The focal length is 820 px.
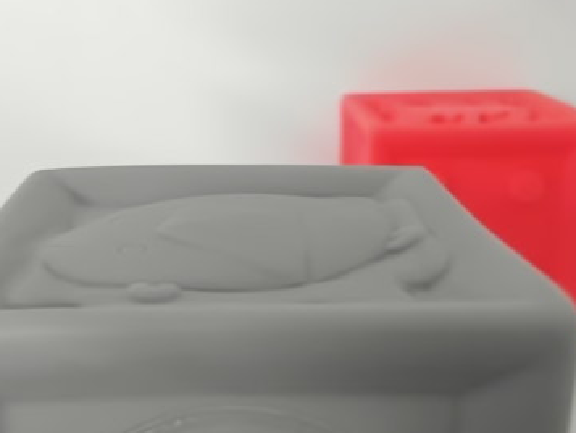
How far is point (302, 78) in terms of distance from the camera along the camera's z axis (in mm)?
233

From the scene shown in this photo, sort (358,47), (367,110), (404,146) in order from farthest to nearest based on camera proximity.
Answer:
1. (358,47)
2. (367,110)
3. (404,146)

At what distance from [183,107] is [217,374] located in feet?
0.551

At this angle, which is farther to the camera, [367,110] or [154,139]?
[154,139]

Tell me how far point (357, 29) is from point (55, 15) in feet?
0.275

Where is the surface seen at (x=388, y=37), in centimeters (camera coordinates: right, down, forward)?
(2.8, -5.0, 23.1)

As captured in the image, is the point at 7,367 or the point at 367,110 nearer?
the point at 7,367

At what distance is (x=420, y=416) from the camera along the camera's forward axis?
0.078 meters

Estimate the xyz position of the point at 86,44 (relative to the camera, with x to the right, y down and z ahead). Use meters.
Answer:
(-0.057, -0.048, 0.227)

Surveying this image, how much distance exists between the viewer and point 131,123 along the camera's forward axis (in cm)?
23.4

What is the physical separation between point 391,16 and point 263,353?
0.568ft

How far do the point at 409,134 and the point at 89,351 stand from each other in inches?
5.07

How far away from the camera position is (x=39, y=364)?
7.2 cm

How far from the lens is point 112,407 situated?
7.4cm

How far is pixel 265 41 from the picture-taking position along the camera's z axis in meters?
0.230

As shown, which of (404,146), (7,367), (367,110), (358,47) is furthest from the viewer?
(358,47)

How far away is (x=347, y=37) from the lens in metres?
0.231

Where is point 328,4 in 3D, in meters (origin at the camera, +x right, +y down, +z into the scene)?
(0.011, -0.059, 0.228)

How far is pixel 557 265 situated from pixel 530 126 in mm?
34

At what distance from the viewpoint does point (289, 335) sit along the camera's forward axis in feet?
0.242

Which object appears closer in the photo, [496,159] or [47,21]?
[496,159]

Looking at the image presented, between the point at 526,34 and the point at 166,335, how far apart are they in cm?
18.8

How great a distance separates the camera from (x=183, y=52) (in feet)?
0.752
